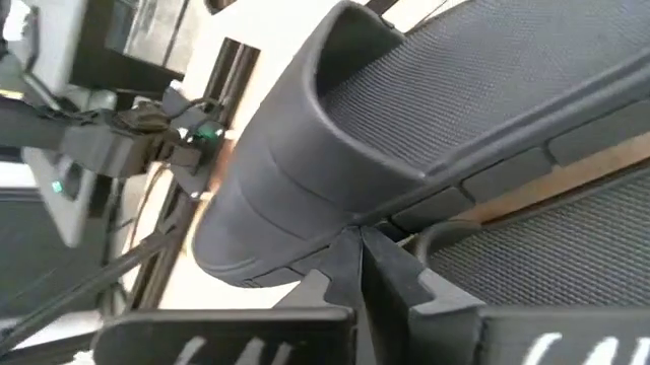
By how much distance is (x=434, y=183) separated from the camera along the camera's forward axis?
9.8 centimetres

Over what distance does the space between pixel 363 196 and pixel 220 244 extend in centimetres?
8.6

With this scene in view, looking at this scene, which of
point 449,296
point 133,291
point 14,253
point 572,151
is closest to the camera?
point 449,296

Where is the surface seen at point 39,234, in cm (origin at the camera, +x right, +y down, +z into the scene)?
(-209.2, 37.2, 232.9)

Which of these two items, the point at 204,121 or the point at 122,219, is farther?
the point at 122,219

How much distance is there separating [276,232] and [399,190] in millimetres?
56

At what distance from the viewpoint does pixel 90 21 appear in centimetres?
59.8

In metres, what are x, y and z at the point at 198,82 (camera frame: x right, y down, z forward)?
(-0.228, -0.174, 0.564)

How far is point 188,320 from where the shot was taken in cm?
3.5

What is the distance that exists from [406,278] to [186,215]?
0.534 m

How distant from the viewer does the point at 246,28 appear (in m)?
0.319

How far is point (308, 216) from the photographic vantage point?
120mm

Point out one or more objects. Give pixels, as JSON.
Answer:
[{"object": "black slide", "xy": [335, 152]}]

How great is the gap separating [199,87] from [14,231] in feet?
8.719

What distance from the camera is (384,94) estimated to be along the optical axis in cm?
12.9

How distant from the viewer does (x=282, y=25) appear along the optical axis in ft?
1.046

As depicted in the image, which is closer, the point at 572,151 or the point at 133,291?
the point at 572,151

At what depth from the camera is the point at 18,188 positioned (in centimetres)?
244.9
